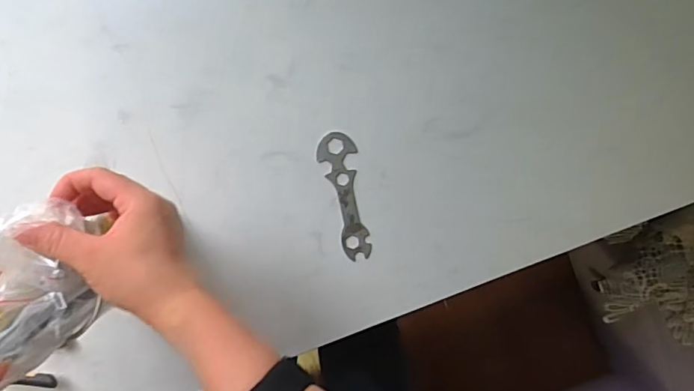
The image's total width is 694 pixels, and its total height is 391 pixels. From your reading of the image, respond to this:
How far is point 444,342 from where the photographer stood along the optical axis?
126.9 centimetres

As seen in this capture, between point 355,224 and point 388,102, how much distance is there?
0.125 metres

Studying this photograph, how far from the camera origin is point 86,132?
47.6 cm

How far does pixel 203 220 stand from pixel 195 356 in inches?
8.61

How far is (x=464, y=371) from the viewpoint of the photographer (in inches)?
49.63

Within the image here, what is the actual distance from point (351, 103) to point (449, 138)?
4.07 inches

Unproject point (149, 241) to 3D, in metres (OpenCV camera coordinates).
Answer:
(-0.122, 0.028, 0.302)

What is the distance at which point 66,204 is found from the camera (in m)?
0.313

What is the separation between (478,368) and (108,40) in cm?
112.8

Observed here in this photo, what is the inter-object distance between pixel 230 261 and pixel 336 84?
0.675 feet

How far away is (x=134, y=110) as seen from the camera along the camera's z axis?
0.478 meters

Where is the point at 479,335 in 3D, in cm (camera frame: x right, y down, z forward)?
(33.5, 35.4, 123.9)

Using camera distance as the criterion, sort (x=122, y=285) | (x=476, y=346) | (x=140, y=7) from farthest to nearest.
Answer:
(x=476, y=346), (x=140, y=7), (x=122, y=285)

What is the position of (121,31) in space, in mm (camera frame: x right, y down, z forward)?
(-215, -156, 468)

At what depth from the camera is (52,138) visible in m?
0.476

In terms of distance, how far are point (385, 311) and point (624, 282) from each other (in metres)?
0.444

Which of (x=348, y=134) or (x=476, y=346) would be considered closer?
(x=348, y=134)

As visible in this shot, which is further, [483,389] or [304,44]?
[483,389]

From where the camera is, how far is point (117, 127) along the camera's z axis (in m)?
0.478

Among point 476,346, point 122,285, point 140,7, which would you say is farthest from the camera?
point 476,346

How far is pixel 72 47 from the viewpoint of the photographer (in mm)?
467

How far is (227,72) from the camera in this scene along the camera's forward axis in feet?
1.567

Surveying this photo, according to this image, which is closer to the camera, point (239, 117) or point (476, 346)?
point (239, 117)
